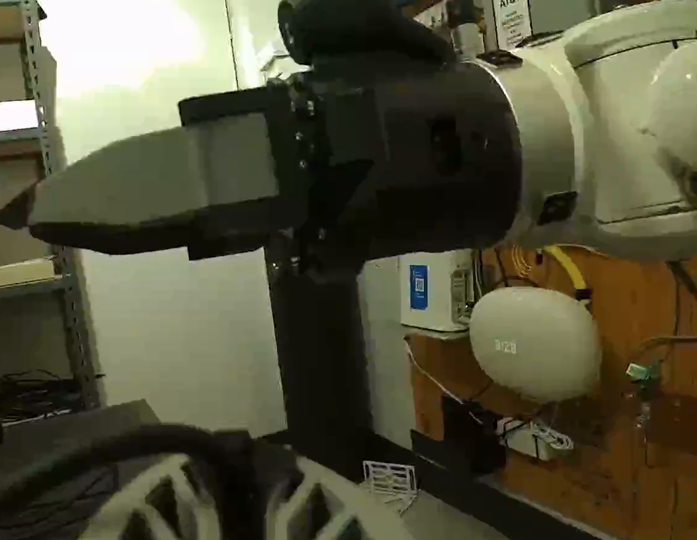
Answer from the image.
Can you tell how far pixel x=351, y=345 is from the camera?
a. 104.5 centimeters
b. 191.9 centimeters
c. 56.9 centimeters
b
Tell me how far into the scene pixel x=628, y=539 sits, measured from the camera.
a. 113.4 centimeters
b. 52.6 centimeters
a
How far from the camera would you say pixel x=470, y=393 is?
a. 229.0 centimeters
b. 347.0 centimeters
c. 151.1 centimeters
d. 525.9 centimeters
c
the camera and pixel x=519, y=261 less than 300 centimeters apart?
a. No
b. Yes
b
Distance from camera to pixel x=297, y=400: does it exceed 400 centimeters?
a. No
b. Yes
a
